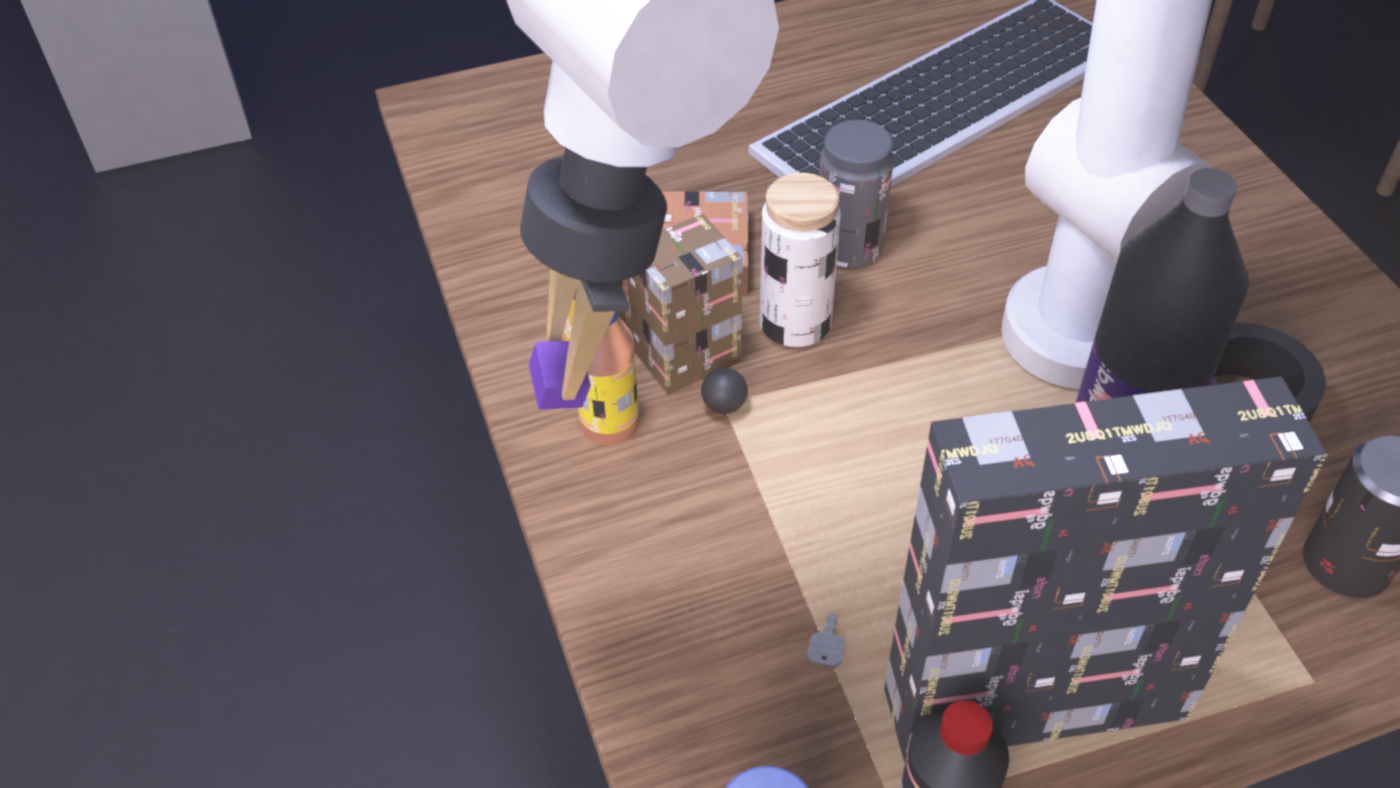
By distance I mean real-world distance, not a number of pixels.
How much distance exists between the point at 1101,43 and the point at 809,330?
356mm

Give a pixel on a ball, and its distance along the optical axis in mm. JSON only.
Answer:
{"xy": [724, 390], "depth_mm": 1142}

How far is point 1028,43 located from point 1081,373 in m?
0.495

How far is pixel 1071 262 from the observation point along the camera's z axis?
1.122m

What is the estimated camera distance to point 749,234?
132.3 centimetres

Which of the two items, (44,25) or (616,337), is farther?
(44,25)

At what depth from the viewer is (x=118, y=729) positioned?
1833 millimetres

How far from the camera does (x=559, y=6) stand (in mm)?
664

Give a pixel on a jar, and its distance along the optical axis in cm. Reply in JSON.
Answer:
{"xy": [798, 259], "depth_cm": 113.7}

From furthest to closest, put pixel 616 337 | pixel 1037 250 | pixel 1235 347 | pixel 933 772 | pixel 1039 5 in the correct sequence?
pixel 1039 5
pixel 1037 250
pixel 1235 347
pixel 616 337
pixel 933 772

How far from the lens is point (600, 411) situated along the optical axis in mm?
1119

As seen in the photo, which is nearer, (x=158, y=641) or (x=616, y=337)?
(x=616, y=337)

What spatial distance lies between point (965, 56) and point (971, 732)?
2.865 ft

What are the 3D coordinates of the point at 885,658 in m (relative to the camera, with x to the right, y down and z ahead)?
(0.137, 0.195, 1.012)

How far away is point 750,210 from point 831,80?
0.231m

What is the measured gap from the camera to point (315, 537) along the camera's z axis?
2036 millimetres

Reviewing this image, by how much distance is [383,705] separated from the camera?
1.851m

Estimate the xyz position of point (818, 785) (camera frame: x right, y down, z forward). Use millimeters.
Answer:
(82, 270, 948)

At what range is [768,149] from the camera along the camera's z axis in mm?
1385
